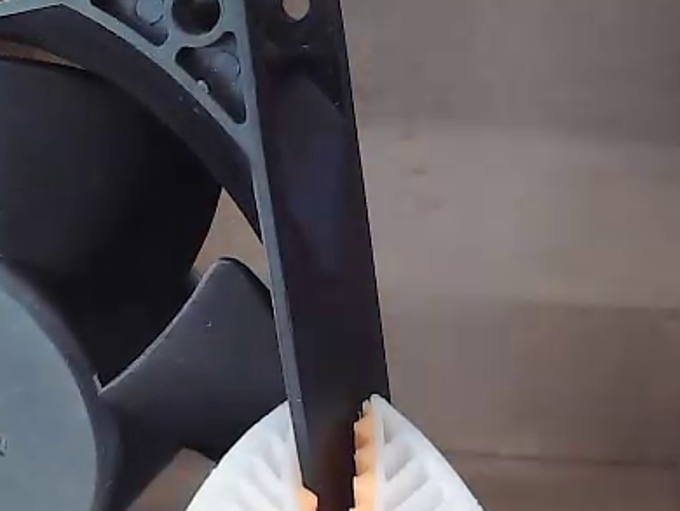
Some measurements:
Point x=564, y=86 is at a depth of 0.19 m.
Point x=621, y=204 is at a depth of 0.19 m.
Point x=598, y=442 is at a depth of 0.20 m.
Point x=466, y=40 is at a depth of 0.20 m.
Point x=461, y=300 is at a depth of 0.21 m.
Point x=619, y=81 is at a depth of 0.19 m.
Measured from the camera, point x=598, y=276 is 0.20 m away.
